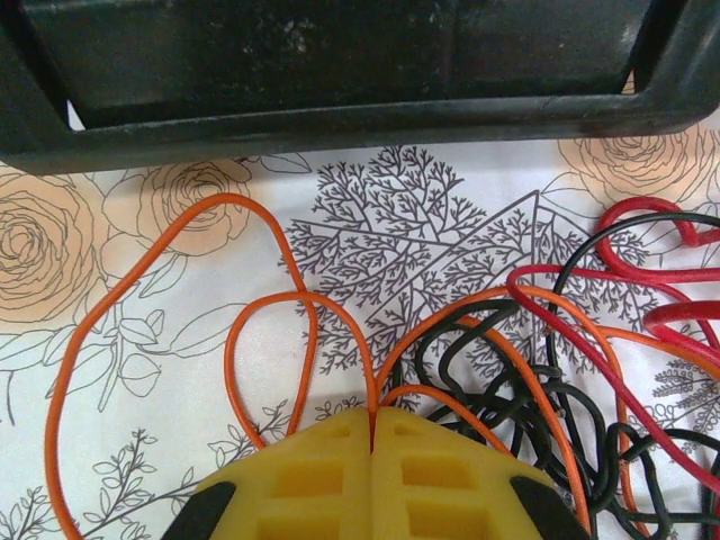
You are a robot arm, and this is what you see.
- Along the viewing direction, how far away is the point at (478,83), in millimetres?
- 70 mm, roughly.
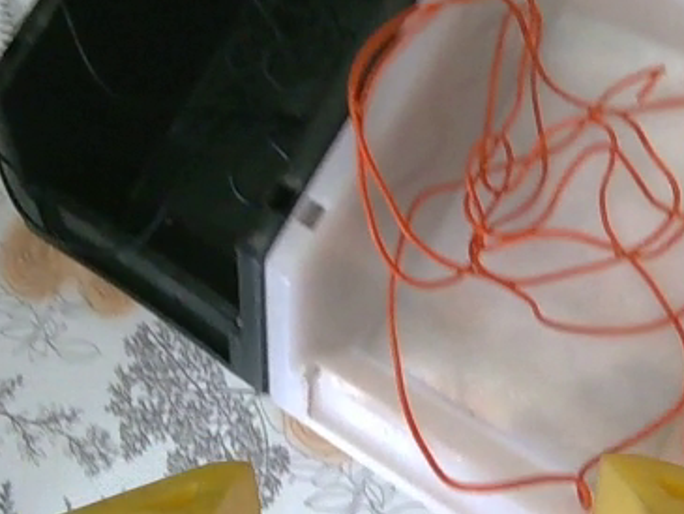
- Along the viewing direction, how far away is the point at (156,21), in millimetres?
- 271 mm, roughly.
